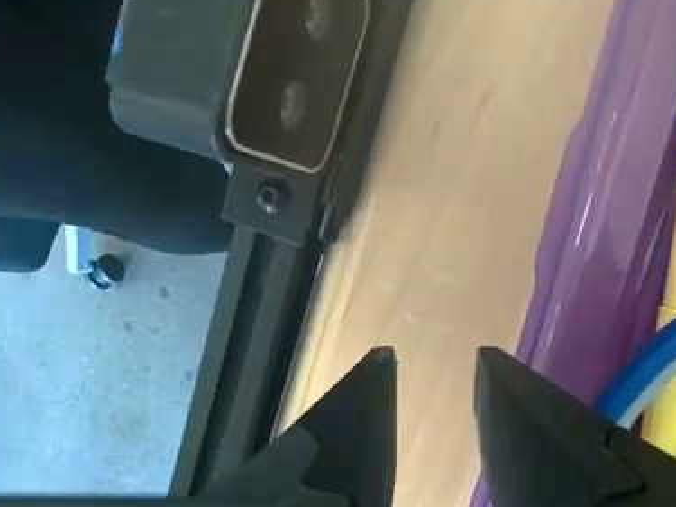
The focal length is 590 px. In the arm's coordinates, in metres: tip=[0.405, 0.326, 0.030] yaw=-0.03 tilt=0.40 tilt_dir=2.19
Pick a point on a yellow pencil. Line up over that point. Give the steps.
Yellow pencil: pixel (673, 417)
Going straight down, the gripper lands at: (456, 346)
Offset right in the picture ≈ 0.042 m
Offset up in the picture ≈ -0.008 m
Picture right, in the arm's axes = (cos(yaw), sin(yaw)) = (cos(-0.03), sin(-0.03)) = (1.000, -0.030)
Picture up, in the arm's axes = (-sin(yaw), cos(yaw)) = (0.030, 1.000)
Move = offset right * picture right + offset up * picture up = 0.042 * (1.000, -0.030) + (-0.008) * (0.030, 1.000) = (0.042, -0.009) m
Goal = tip + move = (0.405, 0.326) + (0.042, -0.009) = (0.447, 0.317) m
Distance to move = sqrt(0.042^2 + (-0.009)^2) = 0.043 m
Lined up before moving (within 0.02 m)? 0.043 >= 0.02, so no
